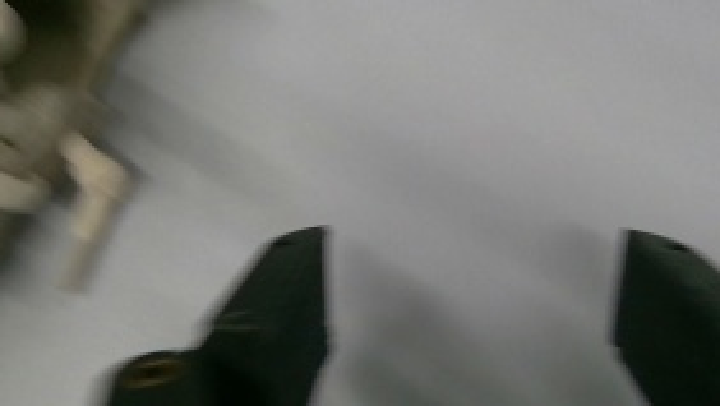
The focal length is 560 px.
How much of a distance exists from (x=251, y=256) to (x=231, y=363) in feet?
0.230

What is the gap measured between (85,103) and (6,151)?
2.5cm

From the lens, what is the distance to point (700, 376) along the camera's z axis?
64mm

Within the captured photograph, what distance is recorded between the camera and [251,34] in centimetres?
16.3

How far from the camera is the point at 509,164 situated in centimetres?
13.3

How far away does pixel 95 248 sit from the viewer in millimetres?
140

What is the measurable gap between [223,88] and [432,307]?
0.083 metres

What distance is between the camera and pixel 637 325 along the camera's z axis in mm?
80

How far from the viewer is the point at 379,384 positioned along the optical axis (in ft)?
0.380

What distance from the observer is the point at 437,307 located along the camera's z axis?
4.76 inches

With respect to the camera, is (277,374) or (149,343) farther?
(149,343)

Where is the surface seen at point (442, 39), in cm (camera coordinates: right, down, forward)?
(2.3, -4.5, 15.2)

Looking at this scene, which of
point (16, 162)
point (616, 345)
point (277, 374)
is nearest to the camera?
point (277, 374)

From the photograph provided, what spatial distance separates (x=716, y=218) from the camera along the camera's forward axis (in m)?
0.119

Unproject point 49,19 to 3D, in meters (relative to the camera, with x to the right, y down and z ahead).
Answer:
(-0.086, -0.051, 0.167)

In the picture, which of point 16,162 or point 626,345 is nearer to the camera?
point 626,345

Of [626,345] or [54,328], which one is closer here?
[626,345]

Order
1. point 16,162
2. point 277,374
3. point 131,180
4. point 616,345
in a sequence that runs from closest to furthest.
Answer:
point 277,374, point 616,345, point 16,162, point 131,180

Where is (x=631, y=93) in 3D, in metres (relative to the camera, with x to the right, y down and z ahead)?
(0.070, -0.028, 0.136)

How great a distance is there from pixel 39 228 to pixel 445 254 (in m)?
0.100

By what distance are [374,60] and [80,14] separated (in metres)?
0.083

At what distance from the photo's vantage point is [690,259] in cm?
7.5

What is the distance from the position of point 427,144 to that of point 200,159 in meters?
0.058
